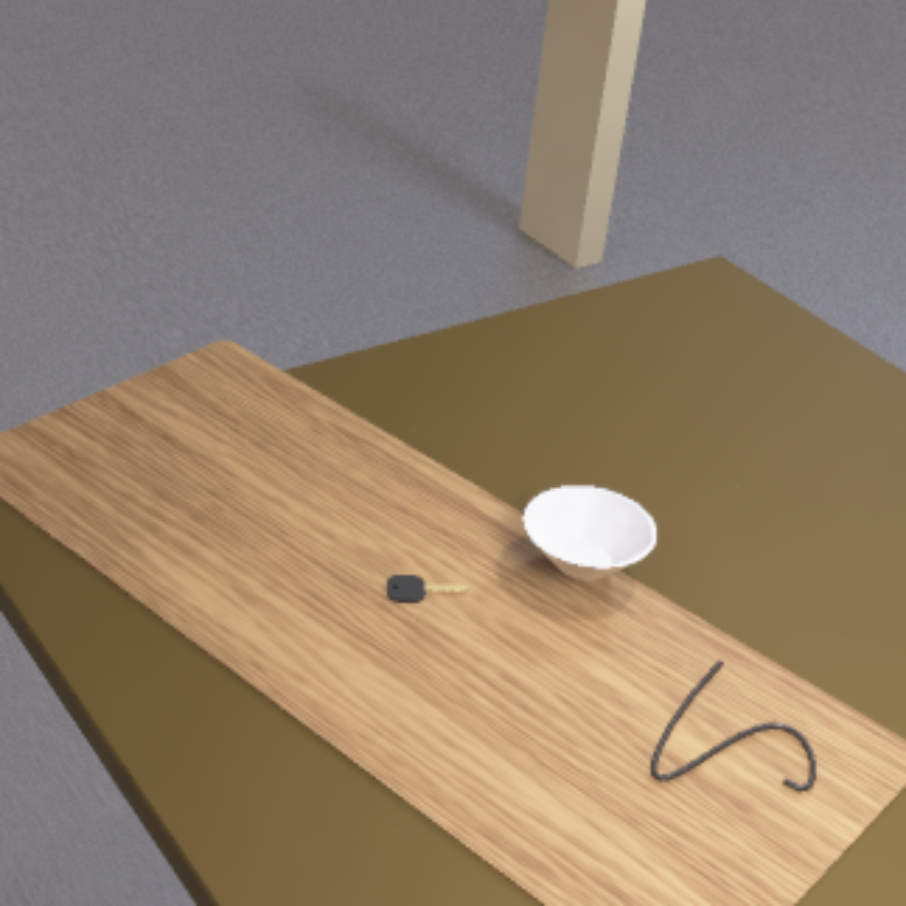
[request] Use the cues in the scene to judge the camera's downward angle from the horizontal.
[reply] 34°
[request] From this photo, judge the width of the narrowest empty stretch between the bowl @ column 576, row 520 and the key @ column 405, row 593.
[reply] 57 mm
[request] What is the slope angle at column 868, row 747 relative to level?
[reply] 0°
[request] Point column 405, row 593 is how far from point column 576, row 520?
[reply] 151 mm
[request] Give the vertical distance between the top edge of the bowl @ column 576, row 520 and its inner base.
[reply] 31 mm
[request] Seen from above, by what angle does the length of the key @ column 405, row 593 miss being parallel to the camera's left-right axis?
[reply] 5°
